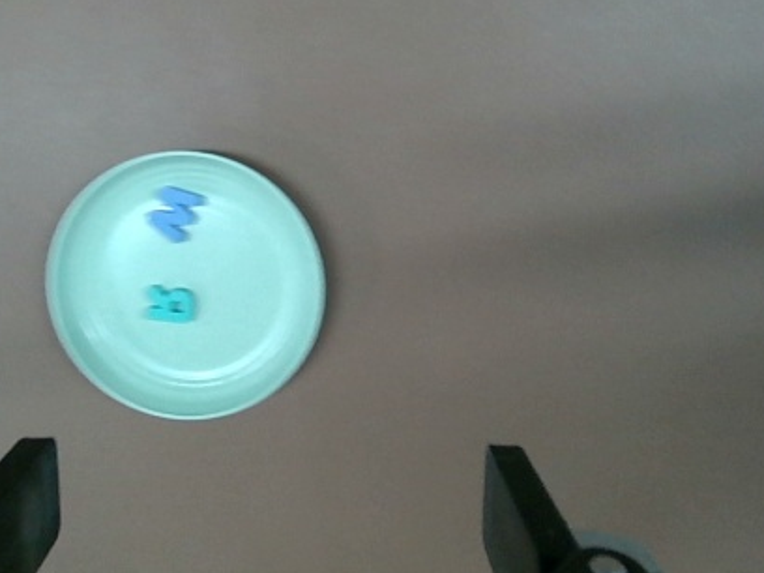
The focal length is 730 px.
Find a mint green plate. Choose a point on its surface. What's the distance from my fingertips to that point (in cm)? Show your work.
Where the fingertips would meet: pixel (272, 480), depth ~ 16.4 cm
Mint green plate: pixel (186, 272), depth ~ 54.4 cm
Forward = object depth - fingertip depth = 54.4 - 16.4 = 38.0 cm
Right of the fingertips ~ -8.9 cm
Down from the fingertips ~ -1.2 cm
Distance = sqrt(forward**2 + right**2 + down**2) = sqrt(38.0**2 + (-8.9)**2 + (-1.2)**2) = 39.0 cm
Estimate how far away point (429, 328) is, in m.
0.551
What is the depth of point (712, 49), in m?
0.521
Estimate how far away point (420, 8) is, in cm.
52.3
